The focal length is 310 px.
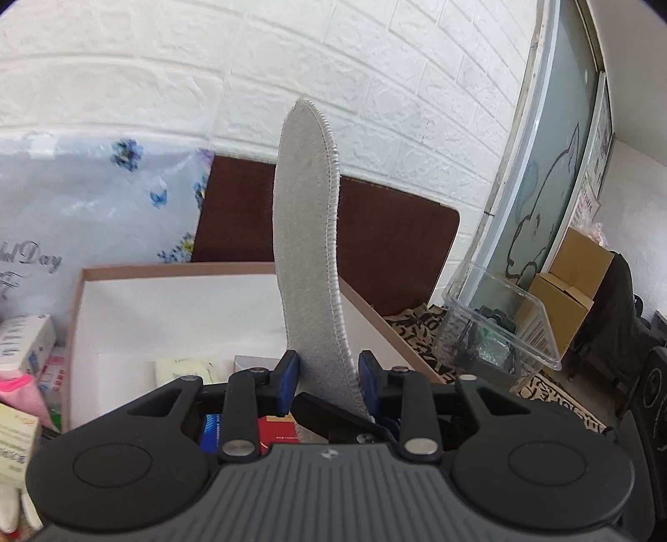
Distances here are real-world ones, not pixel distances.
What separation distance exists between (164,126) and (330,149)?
26.0cm

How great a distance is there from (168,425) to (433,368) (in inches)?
18.03

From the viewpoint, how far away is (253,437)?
0.211 ft

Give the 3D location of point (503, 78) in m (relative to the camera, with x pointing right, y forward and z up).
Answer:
(0.402, 0.511, 0.469)

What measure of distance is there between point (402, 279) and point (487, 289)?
334mm

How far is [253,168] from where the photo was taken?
0.311 metres

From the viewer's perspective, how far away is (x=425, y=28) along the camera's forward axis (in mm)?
351

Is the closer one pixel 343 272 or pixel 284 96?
pixel 284 96

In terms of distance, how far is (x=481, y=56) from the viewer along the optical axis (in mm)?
443

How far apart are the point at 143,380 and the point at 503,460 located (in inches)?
13.46

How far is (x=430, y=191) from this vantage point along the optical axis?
1.816 ft

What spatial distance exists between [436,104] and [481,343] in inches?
16.34

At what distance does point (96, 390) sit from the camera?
23.5 centimetres

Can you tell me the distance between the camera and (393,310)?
583 mm

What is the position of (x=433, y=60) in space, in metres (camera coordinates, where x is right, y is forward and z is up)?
(0.175, 0.395, 0.368)

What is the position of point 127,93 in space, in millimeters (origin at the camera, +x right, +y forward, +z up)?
(-199, 215, 187)

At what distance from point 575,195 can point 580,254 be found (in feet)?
0.986

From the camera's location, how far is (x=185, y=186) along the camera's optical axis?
277 millimetres

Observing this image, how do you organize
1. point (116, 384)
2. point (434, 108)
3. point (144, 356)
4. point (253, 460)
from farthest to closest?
point (434, 108) → point (144, 356) → point (116, 384) → point (253, 460)

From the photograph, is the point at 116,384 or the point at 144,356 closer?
the point at 116,384

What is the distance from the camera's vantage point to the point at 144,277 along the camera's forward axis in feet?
0.904

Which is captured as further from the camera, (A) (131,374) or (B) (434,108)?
(B) (434,108)

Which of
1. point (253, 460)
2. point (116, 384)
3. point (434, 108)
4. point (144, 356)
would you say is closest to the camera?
point (253, 460)
